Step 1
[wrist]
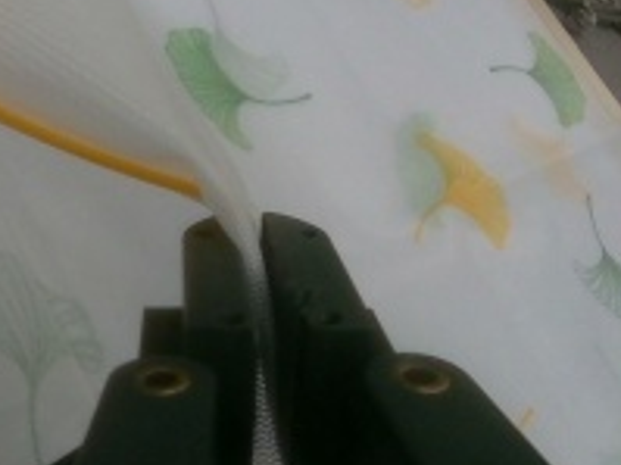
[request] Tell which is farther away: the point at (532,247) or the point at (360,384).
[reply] The point at (532,247)
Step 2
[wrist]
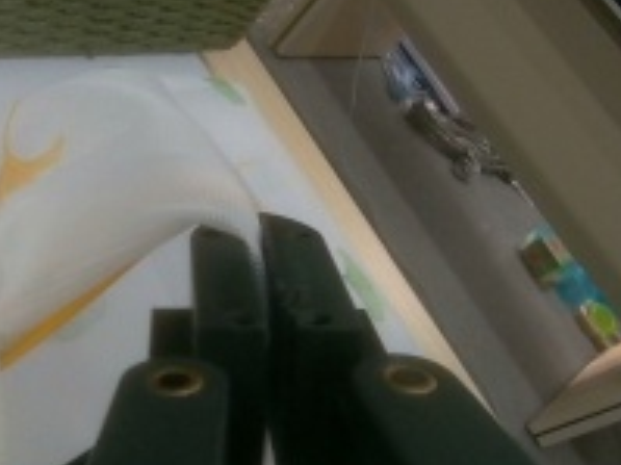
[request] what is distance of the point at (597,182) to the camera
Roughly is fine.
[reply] ~1615 millimeters
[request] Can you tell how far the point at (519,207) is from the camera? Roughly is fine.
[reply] ~2540 millimeters
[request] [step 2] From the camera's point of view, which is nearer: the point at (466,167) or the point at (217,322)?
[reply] The point at (217,322)
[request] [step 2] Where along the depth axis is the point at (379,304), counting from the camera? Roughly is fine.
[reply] ~465 millimeters
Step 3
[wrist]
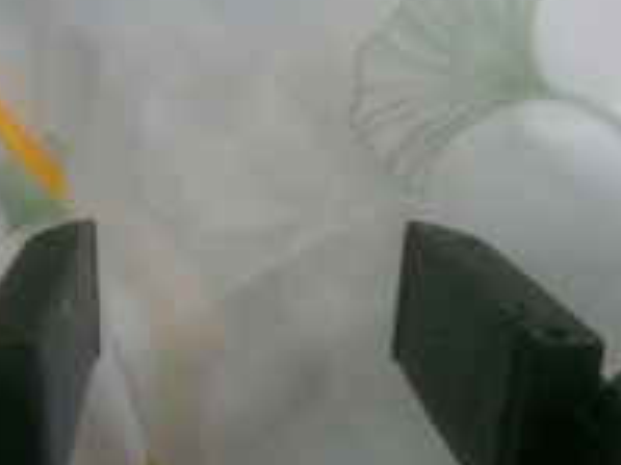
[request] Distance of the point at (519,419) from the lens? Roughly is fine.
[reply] ~77 millimeters
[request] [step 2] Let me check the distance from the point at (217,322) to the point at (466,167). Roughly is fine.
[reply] ~2361 millimeters
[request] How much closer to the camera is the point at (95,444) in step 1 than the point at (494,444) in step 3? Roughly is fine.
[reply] 21 millimeters
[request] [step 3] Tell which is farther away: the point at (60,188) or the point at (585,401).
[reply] The point at (60,188)
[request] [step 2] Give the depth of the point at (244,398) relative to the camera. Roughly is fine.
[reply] ~81 millimeters
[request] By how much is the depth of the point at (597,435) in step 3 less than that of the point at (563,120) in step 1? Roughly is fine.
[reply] 289 millimeters
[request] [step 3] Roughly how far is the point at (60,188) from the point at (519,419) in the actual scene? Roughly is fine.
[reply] ~168 millimeters
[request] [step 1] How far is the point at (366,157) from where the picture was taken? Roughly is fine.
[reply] ~267 millimeters
